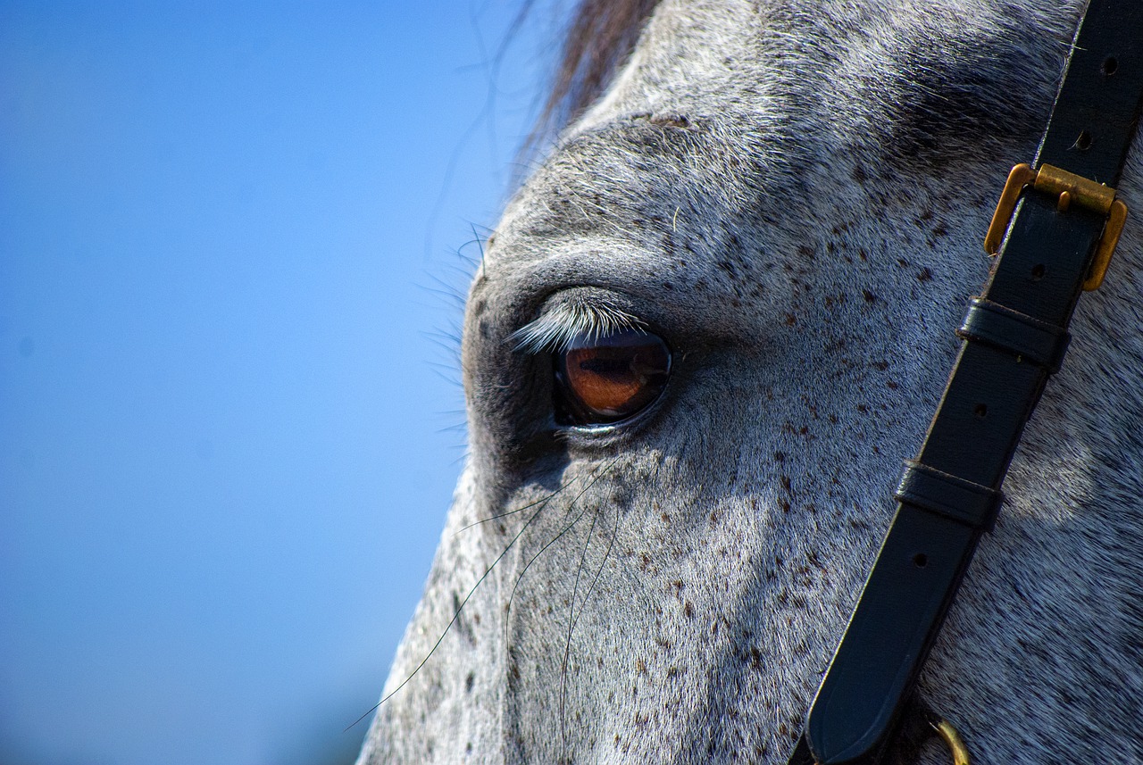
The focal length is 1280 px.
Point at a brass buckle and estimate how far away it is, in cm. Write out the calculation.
Location: (1064, 200)
Edges: (1004, 189), (1122, 231)
Size in pixels = sqrt((1122 - 1004)**2 + (231 - 189)**2) = 125 px
True size ~ 3.1 cm
Depth = focal length * true size / size in pixels = 1280 * 3.1 / 125 = 31.7 cm
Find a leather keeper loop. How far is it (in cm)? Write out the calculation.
Location: (1015, 334)
Edges: (964, 314), (1064, 352)
Size in pixels = sqrt((1064 - 964)**2 + (352 - 314)**2) = 107 px
True size ~ 2.7 cm
Depth = focal length * true size / size in pixels = 1280 * 2.7 / 107 = 32.3 cm
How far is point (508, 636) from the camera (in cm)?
39.7
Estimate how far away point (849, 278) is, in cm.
34.2
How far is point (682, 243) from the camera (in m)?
0.352
